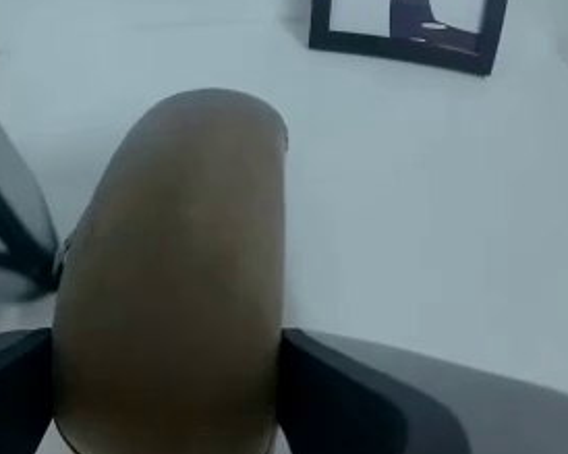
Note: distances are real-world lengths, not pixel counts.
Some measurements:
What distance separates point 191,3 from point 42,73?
Approximately 17.9 centimeters
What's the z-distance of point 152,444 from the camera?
Approximately 8.8 centimeters
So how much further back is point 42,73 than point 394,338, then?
Approximately 8.6 centimeters
